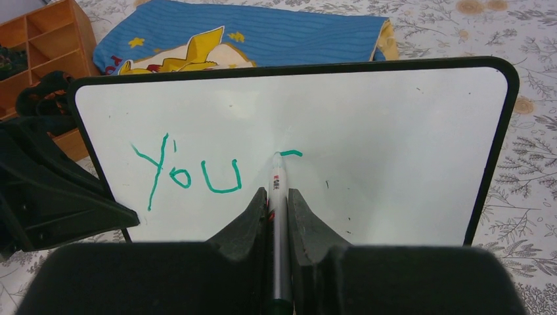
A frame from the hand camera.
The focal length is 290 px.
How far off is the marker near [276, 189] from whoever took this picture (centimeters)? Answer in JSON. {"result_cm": 14.7}
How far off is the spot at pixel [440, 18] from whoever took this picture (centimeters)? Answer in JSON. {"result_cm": 45.2}
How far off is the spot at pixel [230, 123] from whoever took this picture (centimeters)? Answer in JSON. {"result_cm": 20.1}
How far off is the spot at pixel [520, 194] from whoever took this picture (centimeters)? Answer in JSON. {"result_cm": 31.0}
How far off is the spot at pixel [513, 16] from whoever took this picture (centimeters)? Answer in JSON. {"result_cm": 43.3}
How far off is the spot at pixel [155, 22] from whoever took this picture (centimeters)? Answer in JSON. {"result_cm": 50.9}
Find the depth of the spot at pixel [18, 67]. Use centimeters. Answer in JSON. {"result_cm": 45.5}
